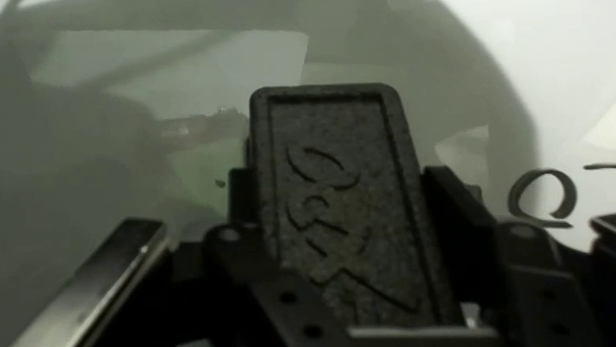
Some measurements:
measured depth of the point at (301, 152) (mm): 170
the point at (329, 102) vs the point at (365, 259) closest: point at (365, 259)
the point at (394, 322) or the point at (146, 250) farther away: point at (394, 322)
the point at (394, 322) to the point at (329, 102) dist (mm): 75
